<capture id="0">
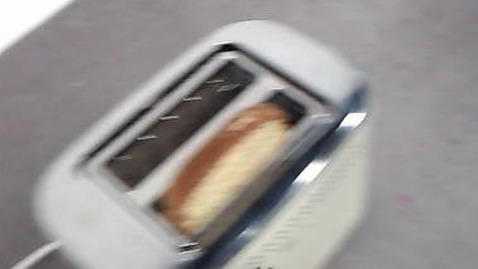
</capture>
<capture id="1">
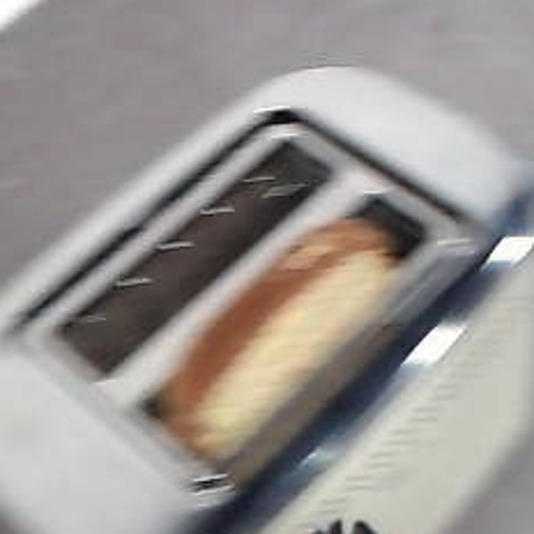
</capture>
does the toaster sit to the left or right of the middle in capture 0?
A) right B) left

B) left

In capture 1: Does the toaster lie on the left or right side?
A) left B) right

A) left

